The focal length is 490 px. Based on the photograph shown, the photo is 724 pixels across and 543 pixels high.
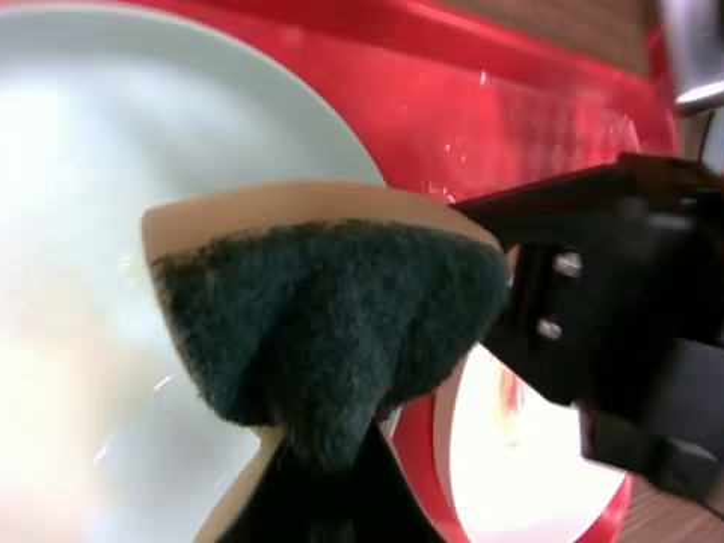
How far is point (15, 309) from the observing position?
0.128m

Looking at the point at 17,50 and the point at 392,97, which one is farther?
the point at 392,97

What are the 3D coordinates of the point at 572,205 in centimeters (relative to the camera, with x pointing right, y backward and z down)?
(5.6, -13.3, -1.7)

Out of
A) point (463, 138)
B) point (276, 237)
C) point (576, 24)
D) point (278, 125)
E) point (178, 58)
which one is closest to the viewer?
point (276, 237)

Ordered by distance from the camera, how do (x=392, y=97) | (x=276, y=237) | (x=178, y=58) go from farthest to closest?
1. (x=392, y=97)
2. (x=178, y=58)
3. (x=276, y=237)

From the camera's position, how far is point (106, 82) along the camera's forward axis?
0.436 feet

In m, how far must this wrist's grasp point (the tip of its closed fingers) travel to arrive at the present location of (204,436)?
0.087

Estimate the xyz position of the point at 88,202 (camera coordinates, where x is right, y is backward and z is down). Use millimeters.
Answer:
(-78, -134, -19)

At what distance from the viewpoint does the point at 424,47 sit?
193 mm

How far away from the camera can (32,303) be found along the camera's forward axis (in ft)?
0.426

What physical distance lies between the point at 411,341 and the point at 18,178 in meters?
0.114

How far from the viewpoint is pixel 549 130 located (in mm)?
250

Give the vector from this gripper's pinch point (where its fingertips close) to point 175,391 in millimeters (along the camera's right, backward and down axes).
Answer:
(-55, -62, 5)

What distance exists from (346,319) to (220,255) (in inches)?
0.80

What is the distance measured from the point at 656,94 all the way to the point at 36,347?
1.028 ft

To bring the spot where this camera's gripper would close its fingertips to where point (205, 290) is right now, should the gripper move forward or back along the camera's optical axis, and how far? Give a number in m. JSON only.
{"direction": "back", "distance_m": 0.028}

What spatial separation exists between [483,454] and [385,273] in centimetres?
20.8

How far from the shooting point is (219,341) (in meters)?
0.070

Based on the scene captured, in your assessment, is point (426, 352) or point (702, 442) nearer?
point (426, 352)

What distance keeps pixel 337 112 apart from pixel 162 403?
0.384ft

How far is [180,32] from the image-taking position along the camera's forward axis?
13.7 centimetres

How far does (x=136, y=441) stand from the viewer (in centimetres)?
15.2

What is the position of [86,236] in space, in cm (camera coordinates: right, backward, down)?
(-7.9, -13.6, -1.0)

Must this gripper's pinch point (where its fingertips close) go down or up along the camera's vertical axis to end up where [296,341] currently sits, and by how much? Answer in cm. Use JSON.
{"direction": "up", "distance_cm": 2.4}

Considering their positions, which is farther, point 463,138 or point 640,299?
point 463,138

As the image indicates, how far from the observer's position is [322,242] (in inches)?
2.75

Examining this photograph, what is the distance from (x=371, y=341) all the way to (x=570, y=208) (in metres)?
0.083
